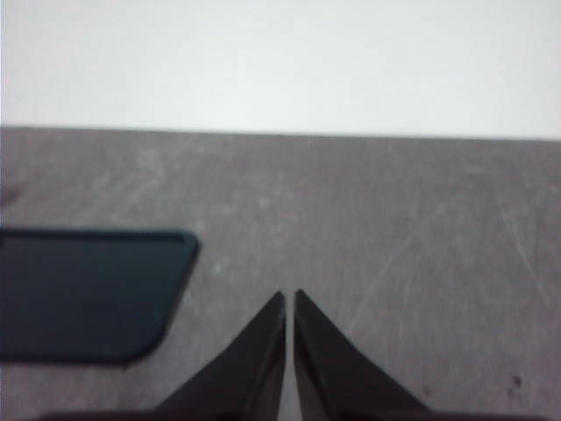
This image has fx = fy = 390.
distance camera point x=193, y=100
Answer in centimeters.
I'd estimate 68.4 centimeters.
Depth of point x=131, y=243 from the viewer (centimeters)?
Depth: 38.9 centimeters.
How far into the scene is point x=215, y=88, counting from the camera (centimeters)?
Estimated at 67.3 centimeters.
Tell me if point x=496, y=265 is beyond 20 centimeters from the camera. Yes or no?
yes
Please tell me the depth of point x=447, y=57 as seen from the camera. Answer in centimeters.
63.3 centimeters, roughly.
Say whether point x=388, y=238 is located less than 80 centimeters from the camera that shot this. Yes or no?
yes
